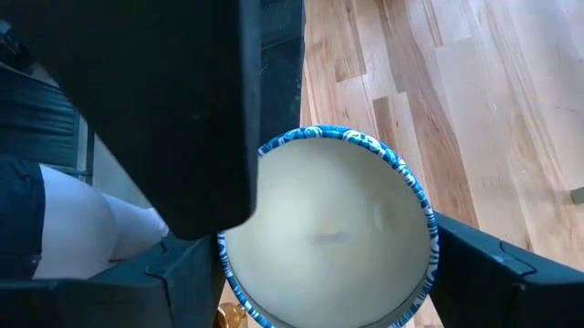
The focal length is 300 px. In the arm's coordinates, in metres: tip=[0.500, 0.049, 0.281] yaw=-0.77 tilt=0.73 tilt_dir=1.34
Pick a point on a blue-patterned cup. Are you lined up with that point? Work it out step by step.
Blue-patterned cup: pixel (329, 227)
Where the gripper would land if it went straight down: (326, 215)
Error right in the picture ≈ 0.003 m
Error up in the picture ≈ -0.005 m
Picture right, in the arm's axes = (cos(yaw), sin(yaw)) = (cos(-0.77), sin(-0.77)) = (0.718, -0.696)
Picture up, in the arm's axes = (-sin(yaw), cos(yaw)) = (0.696, 0.718)
Move = error right × picture right + error up × picture up = 0.003 × (0.718, -0.696) + (-0.005) × (0.696, 0.718) = (-0.001, -0.006) m
New position = tip + move = (0.500, 0.049) + (-0.001, -0.006) = (0.499, 0.043) m
Distance to move = √((-0.001)² + (-0.006)²) = 0.006 m
Lined up (within 0.02 m)? 0.006 < 0.02, so yes
